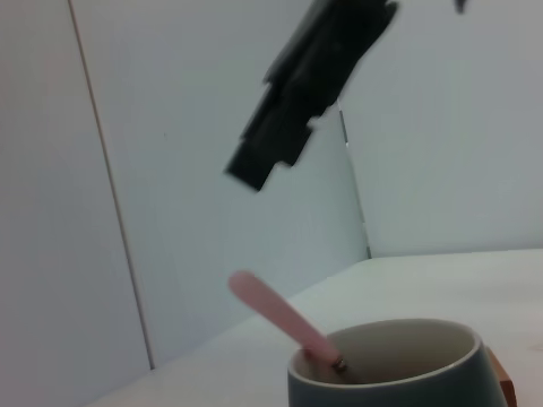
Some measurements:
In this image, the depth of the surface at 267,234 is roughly 79.5 cm.
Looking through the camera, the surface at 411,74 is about 87.2 cm away.
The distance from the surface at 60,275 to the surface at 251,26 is 39.0 cm.
